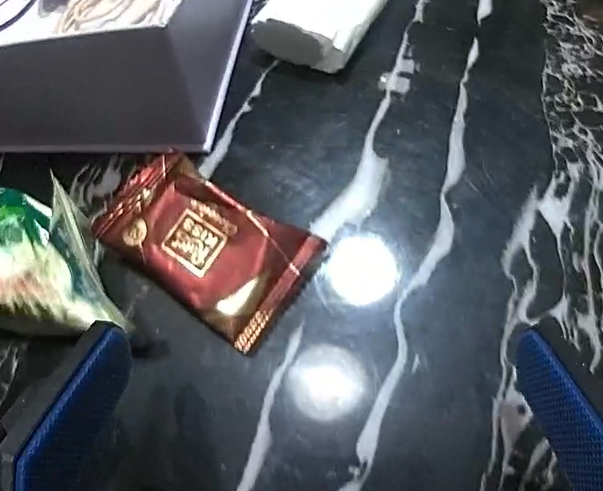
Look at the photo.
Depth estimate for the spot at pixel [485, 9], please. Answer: Around 20.9 cm
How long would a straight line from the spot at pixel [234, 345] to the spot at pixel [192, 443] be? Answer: Around 3.2 cm
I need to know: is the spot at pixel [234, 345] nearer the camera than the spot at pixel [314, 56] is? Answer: Yes
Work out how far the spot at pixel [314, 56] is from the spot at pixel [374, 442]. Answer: Around 14.5 cm
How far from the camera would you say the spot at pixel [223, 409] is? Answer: Around 13.6 cm
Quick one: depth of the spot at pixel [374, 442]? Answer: Around 12.8 cm
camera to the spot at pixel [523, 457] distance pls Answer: Around 12.0 cm
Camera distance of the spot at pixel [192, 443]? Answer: Around 13.2 cm
